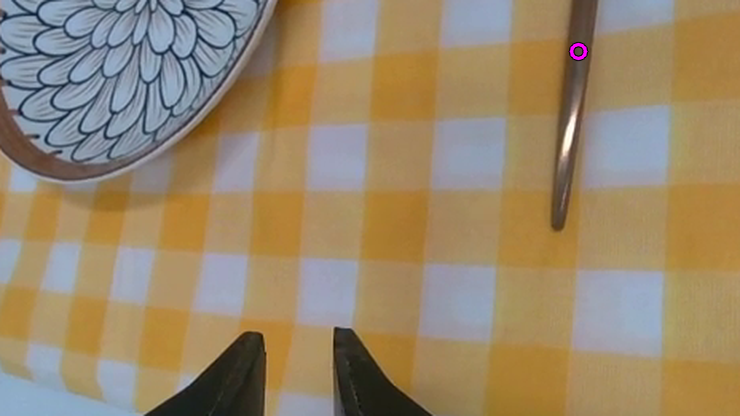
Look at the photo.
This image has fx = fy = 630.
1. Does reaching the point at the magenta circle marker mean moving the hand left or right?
right
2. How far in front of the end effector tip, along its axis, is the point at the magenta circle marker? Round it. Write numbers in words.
four inches
